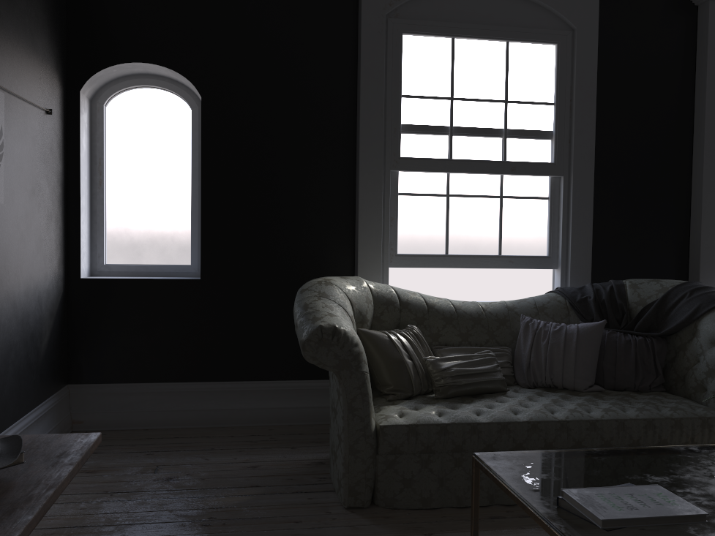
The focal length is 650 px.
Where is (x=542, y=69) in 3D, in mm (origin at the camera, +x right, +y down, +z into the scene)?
(1417, -1523, 5003)

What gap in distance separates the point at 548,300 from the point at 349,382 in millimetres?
1921

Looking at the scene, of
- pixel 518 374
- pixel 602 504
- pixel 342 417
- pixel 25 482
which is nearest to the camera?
pixel 25 482

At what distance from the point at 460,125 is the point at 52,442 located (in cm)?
378

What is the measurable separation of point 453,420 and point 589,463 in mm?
1150

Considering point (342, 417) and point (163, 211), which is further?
point (163, 211)

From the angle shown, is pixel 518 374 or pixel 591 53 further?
pixel 591 53

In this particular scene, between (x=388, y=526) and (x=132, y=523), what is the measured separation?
1.21 meters

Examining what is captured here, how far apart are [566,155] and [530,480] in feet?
11.4

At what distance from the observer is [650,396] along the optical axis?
3.87m

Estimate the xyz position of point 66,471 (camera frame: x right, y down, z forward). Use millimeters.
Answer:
(-758, 531, 1679)

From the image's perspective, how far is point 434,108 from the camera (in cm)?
487

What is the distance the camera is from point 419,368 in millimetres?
3832

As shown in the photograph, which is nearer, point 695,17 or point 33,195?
point 33,195

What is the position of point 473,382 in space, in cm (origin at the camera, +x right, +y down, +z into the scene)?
(67, 67, 378)

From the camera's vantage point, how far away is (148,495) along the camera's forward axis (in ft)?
11.1

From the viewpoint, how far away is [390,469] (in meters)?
3.28

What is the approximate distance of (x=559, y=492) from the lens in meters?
1.99

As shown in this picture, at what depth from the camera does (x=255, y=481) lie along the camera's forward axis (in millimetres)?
3614

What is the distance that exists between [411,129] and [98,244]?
2.50 m

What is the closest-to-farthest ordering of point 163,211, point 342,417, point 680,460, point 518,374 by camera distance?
point 680,460 → point 342,417 → point 518,374 → point 163,211

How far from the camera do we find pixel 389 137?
4.79 metres

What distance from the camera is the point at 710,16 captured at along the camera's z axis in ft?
16.9
